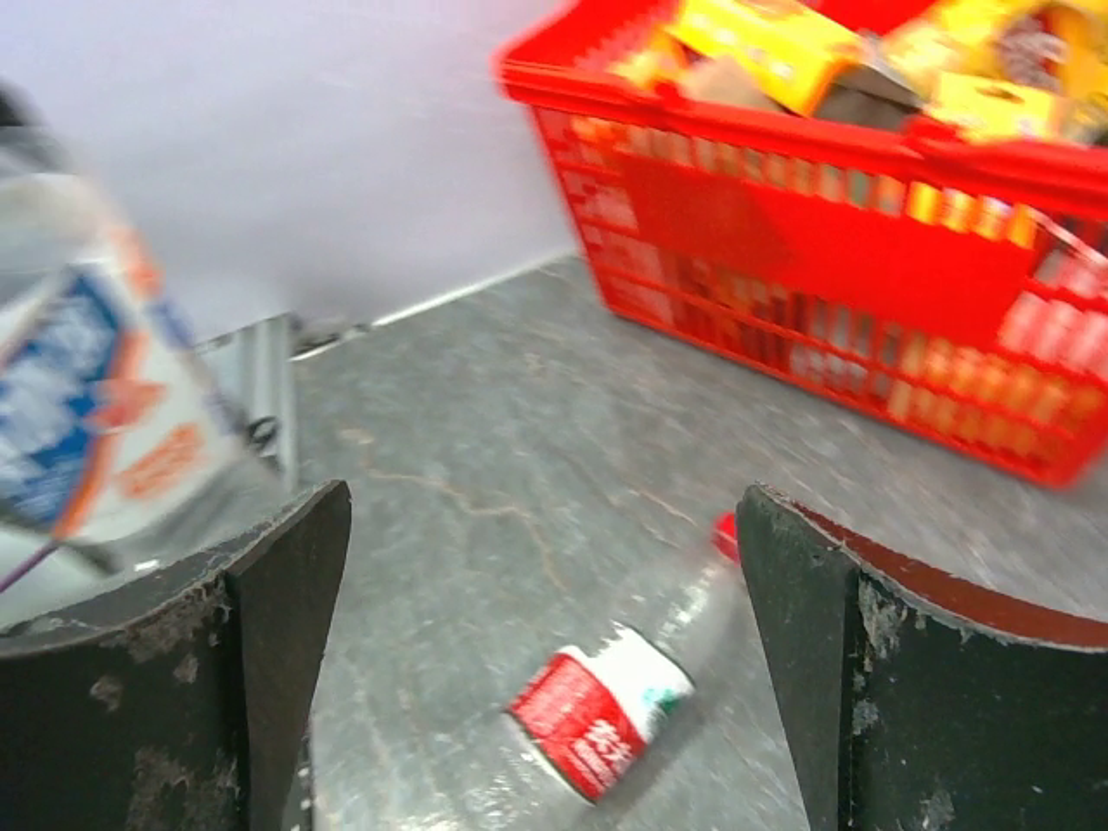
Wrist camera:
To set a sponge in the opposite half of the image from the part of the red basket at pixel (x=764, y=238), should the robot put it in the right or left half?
Left.
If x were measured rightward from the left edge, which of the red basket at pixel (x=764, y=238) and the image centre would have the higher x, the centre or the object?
The object.
